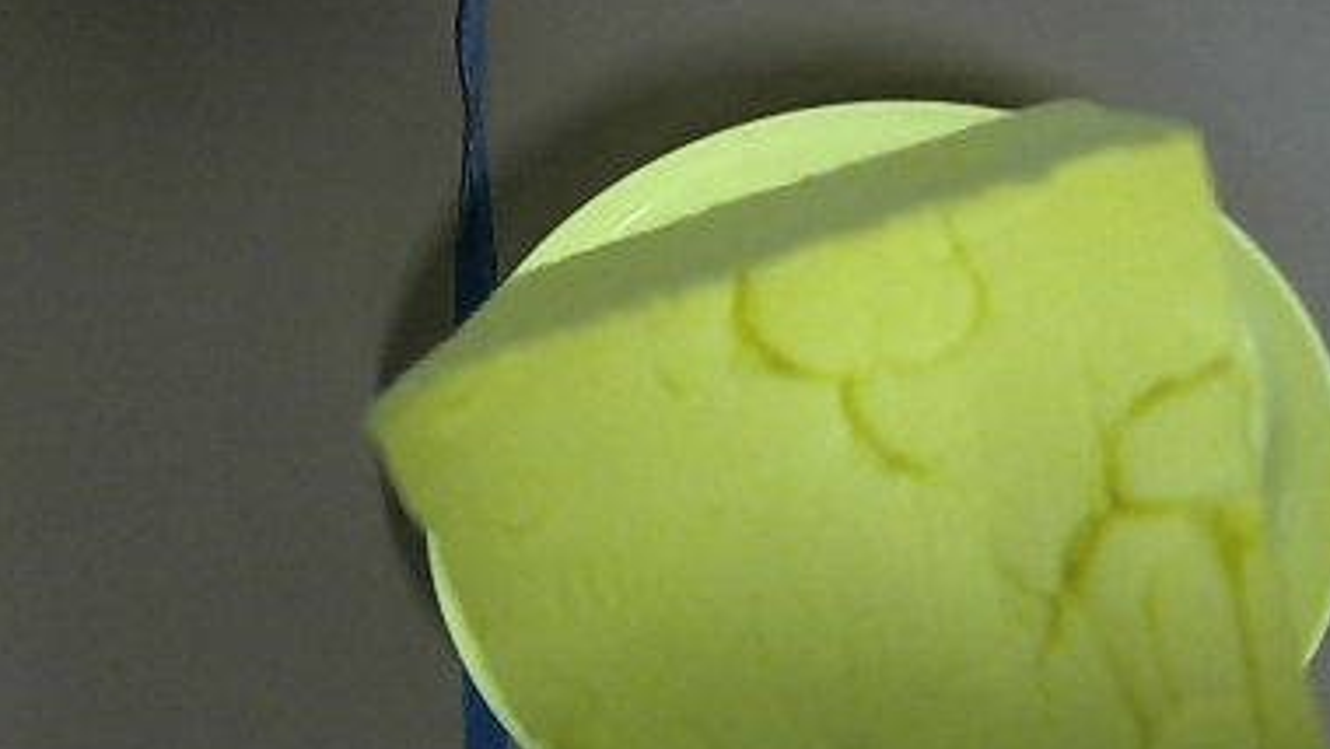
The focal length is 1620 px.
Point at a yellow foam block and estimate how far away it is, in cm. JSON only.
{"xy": [841, 498], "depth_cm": 11.3}
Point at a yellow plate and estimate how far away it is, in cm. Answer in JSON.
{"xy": [764, 152], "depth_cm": 32.6}
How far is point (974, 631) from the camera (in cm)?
11.5
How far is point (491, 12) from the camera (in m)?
0.323
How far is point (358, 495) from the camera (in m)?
0.360
